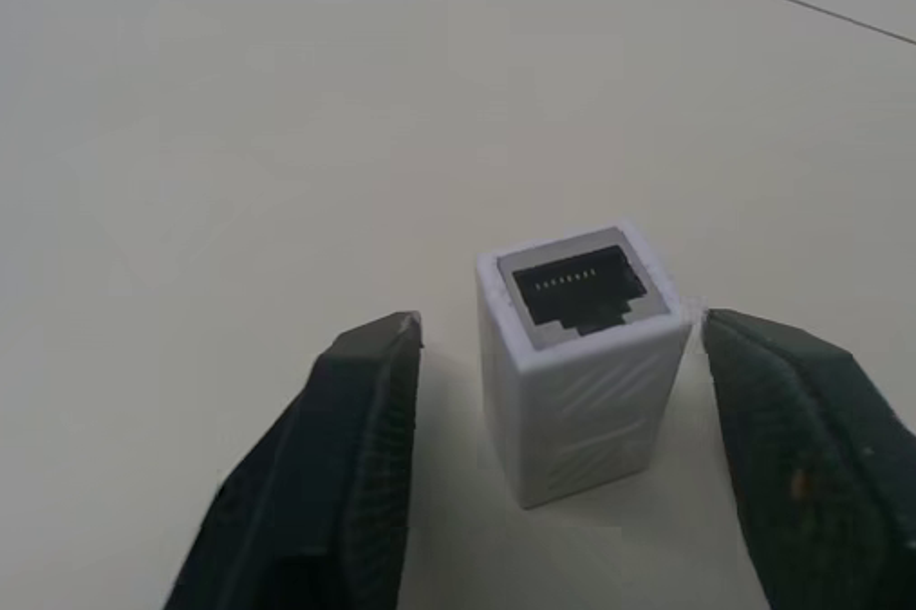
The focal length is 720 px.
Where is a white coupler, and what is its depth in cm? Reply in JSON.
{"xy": [577, 360], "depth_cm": 7.9}
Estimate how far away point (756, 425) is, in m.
0.087
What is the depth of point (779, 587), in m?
0.079
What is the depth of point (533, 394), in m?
0.081
